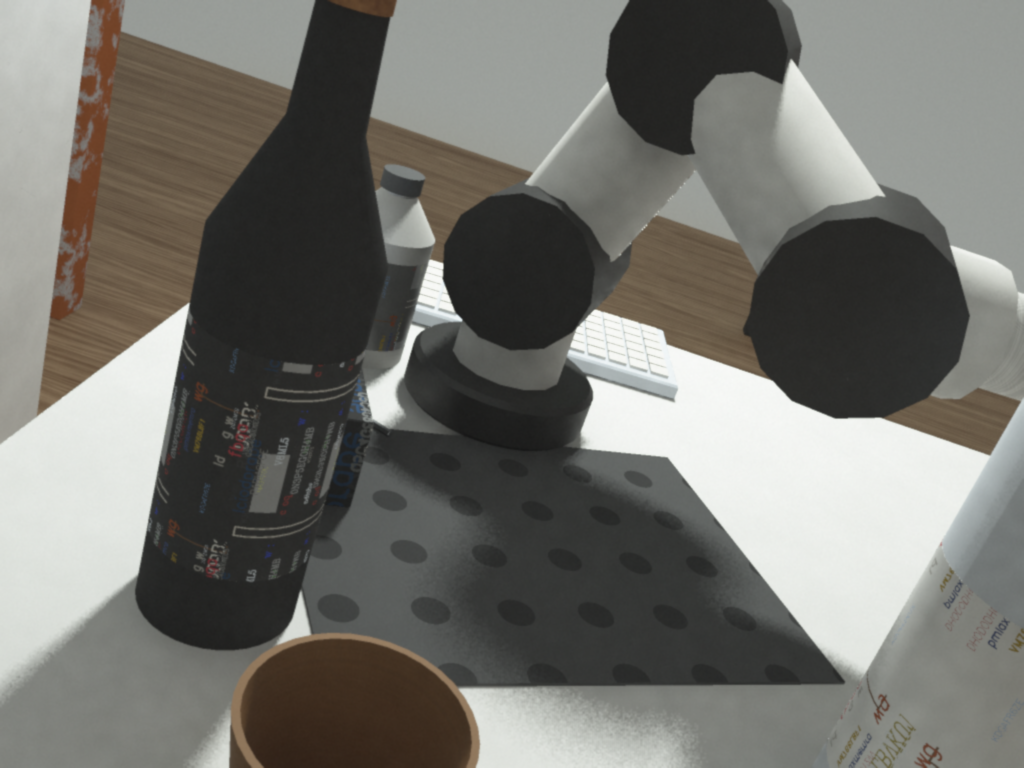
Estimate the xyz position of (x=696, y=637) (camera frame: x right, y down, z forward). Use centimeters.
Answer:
(10.5, 14.4, 59.7)

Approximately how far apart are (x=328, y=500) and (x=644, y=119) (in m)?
0.29

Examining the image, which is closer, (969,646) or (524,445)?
(969,646)

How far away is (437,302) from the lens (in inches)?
35.43

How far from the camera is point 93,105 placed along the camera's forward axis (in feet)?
7.22

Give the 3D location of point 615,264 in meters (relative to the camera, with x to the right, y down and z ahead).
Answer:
(0.072, -0.083, 0.727)

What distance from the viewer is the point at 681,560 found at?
667mm

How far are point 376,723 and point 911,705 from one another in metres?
0.22

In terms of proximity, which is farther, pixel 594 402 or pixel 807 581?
pixel 594 402

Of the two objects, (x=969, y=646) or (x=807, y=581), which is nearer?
(x=969, y=646)

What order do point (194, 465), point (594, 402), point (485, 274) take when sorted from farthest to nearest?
1. point (594, 402)
2. point (485, 274)
3. point (194, 465)

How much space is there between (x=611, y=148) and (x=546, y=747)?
363mm

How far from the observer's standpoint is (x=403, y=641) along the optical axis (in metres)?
0.52

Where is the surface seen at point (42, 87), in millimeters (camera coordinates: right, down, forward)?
(-426, -269, 951)

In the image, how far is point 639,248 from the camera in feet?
14.58

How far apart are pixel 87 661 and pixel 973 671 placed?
1.192ft

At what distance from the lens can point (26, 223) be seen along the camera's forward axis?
100.5 cm

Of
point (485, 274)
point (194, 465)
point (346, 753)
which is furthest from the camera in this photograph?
point (485, 274)

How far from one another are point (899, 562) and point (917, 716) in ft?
1.16

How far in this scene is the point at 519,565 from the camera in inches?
23.90

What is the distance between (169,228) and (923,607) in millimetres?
2938

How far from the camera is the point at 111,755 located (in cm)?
41.0

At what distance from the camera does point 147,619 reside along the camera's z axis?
1.575 ft
